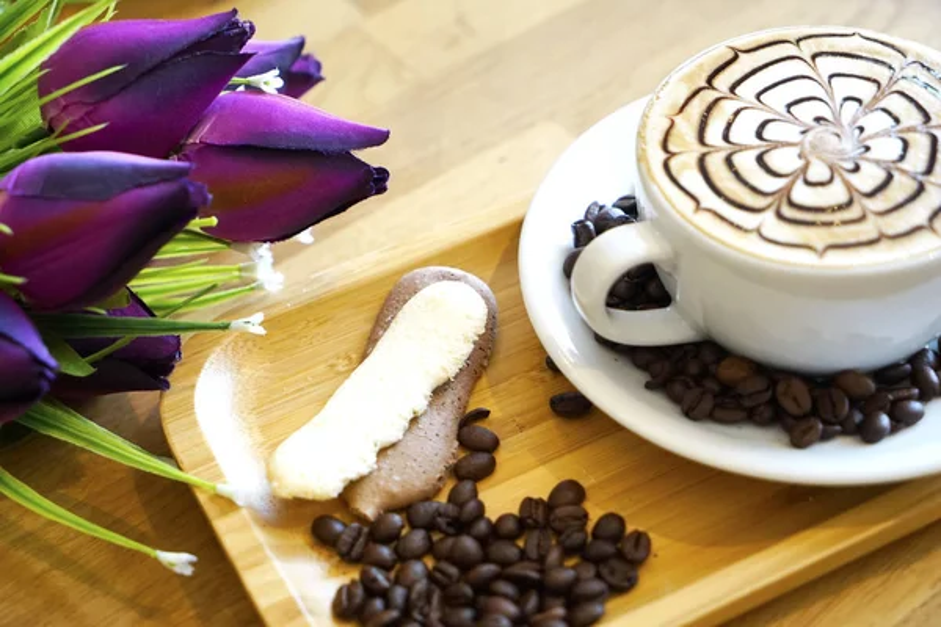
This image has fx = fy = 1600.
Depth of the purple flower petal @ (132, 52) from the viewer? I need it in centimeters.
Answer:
roughly 41.9 centimeters
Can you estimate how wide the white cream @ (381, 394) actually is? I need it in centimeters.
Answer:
roughly 2.2 centimeters
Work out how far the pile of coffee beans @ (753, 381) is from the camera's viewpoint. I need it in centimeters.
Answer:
roughly 43.1 centimeters
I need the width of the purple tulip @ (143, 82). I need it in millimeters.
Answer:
roughly 37 millimeters
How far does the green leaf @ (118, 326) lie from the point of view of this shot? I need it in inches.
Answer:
roughly 16.8 inches
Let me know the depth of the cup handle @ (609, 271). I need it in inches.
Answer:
roughly 16.7 inches
